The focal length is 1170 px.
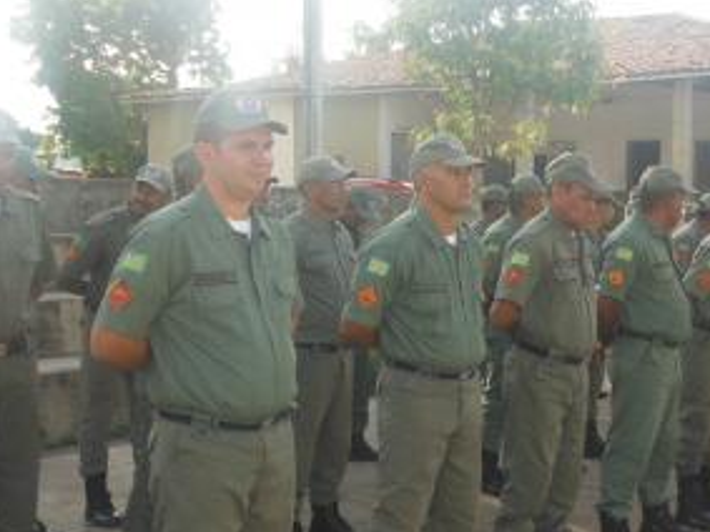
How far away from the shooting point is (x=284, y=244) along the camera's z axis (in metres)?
3.62

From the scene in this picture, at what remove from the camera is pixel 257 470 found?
324cm

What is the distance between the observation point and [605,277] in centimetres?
531

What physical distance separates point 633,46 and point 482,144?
18.2 ft

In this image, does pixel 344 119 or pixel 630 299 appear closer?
pixel 630 299

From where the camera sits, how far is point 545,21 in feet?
64.2

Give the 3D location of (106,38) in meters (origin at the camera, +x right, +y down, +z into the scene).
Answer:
(-8.20, -7.57, 40.73)

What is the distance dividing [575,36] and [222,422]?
17.6 m

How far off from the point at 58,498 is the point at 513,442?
307 centimetres

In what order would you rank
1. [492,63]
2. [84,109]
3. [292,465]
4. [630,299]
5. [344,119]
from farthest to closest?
[84,109]
[344,119]
[492,63]
[630,299]
[292,465]

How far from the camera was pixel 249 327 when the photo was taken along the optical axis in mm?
3265

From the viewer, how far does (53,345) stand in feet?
28.1

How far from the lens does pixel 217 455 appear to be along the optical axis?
3.17 m

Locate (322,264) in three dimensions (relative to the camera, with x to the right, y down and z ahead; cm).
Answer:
(-15, 0, 578)

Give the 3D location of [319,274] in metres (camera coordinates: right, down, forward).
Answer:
(-0.17, 0.04, 5.76)

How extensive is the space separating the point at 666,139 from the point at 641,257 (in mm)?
20085

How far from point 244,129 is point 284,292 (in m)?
0.50

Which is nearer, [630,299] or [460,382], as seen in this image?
[460,382]

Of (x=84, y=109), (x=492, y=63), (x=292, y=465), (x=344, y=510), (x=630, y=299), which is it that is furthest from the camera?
(x=84, y=109)

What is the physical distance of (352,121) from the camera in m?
27.0

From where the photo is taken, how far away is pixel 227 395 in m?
3.18

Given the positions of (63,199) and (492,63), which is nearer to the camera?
(63,199)

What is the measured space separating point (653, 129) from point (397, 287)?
2164cm
